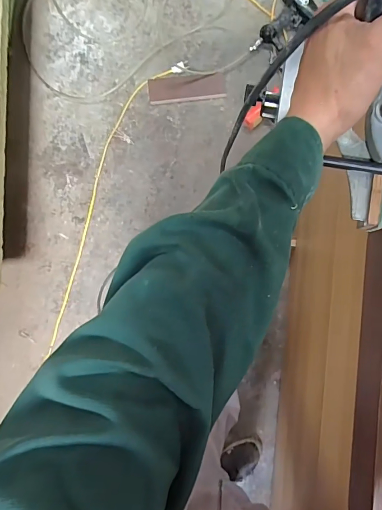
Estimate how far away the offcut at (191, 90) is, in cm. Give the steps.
Edges: (148, 91), (225, 84)
True size ≈ 25.8 cm
Size in pixels = √((225 - 148)² + (91 - 84)²) = 77 px
Focal length ≈ 370 px
Depth = focal length × true size / size in pixels = 370 × 25.8 / 77 = 124.0 cm
